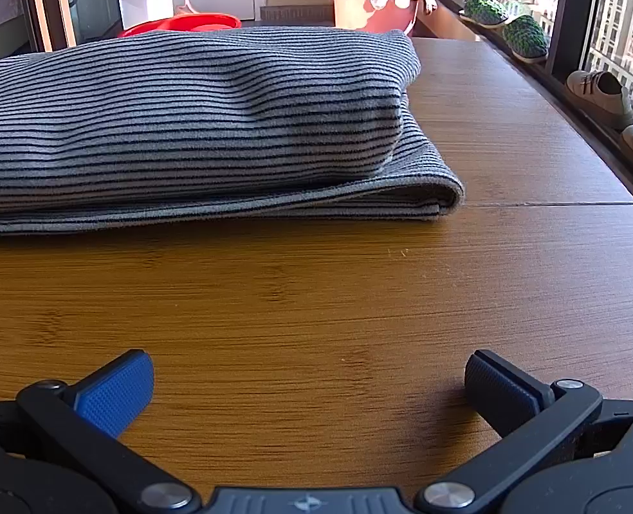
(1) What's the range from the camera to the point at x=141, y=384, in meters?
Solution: Around 0.125 m.
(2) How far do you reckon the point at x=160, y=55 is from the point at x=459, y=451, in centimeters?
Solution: Around 20.7 cm.
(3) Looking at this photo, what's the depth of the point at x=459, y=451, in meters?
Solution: Around 0.134 m.
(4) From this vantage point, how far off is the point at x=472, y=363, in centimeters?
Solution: Around 13.6 cm.
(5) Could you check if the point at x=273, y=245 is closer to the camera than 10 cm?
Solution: No.
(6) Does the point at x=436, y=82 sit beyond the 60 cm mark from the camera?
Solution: No.
